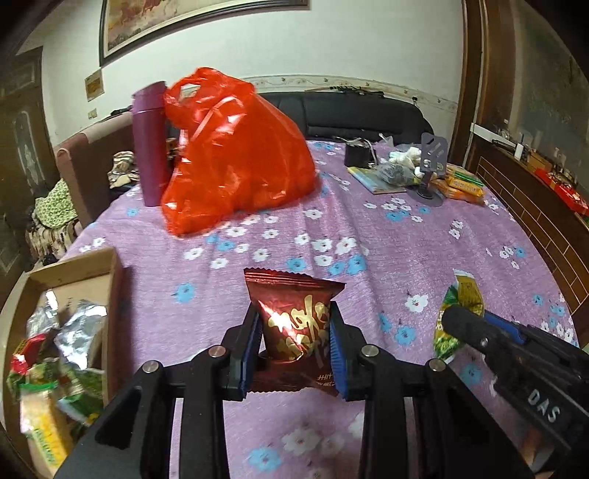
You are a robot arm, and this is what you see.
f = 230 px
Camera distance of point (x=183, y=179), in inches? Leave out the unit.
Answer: 10.5
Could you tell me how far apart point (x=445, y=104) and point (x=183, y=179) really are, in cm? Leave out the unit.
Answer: 189.7
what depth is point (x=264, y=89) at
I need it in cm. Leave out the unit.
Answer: 131.3
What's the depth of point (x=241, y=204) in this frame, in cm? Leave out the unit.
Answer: 31.2
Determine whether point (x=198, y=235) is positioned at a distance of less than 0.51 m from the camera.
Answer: Yes
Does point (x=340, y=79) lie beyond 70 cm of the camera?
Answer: Yes
